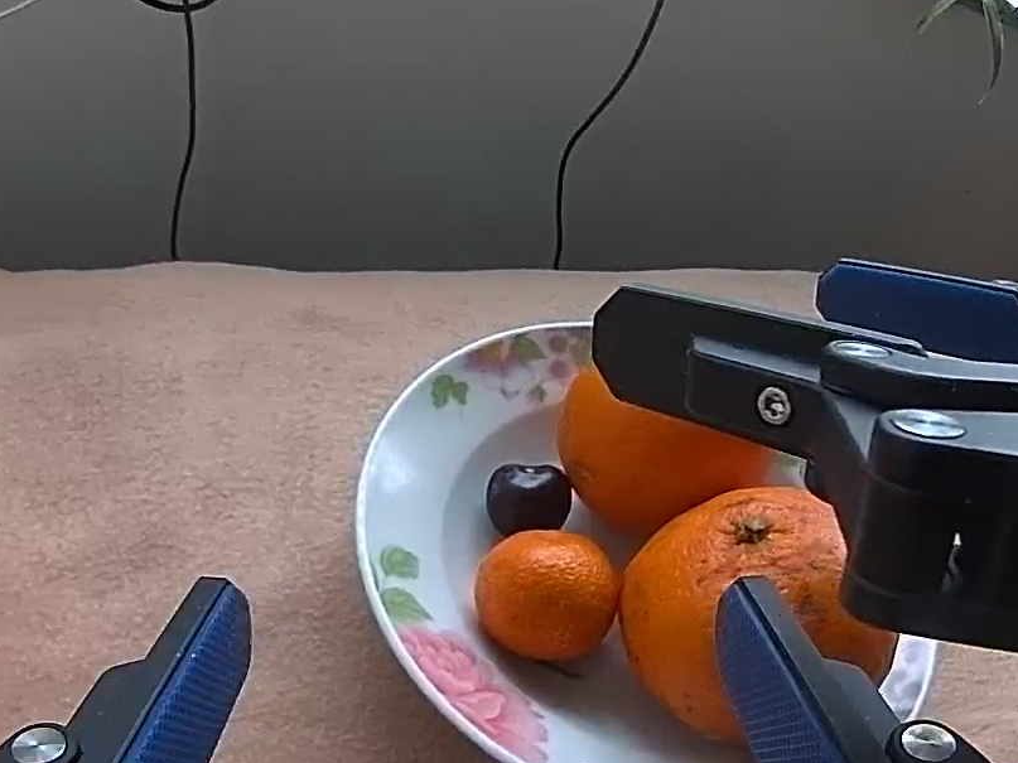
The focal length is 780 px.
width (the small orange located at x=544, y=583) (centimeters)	4
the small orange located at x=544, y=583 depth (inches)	7
